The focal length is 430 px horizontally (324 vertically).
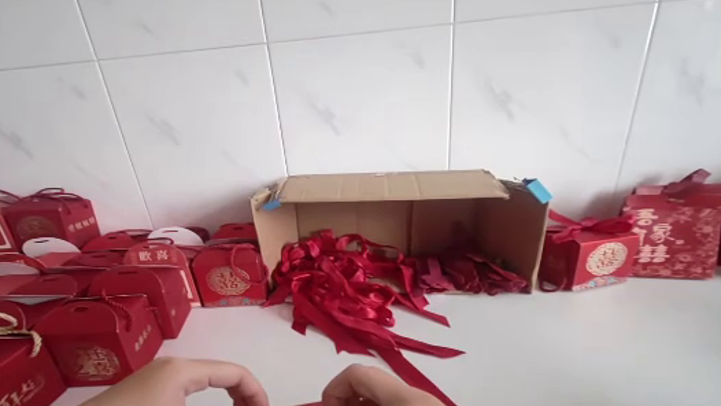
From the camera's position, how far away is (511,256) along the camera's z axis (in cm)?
64.6

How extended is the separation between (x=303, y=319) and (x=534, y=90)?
1.754 ft

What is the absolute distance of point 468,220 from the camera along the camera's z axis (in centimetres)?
71.9

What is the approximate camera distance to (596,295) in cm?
60.1

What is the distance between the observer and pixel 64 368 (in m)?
0.391

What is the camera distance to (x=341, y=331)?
0.499 metres

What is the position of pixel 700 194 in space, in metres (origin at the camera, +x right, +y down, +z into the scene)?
(0.443, -0.010, 0.646)

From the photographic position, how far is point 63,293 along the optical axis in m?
0.478

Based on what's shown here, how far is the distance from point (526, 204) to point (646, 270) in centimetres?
24.4

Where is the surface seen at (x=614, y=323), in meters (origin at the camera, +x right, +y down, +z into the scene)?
(0.288, 0.185, 0.520)

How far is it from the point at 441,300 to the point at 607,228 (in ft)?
0.823

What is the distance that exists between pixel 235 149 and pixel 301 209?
16.6 cm

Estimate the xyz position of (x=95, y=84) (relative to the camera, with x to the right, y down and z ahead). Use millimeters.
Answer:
(-401, -238, 643)

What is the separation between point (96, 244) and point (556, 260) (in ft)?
2.314

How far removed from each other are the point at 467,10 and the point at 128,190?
0.612 m

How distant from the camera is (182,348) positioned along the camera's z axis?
4.176ft

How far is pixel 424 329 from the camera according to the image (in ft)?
1.701

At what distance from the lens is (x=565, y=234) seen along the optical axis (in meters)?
0.608
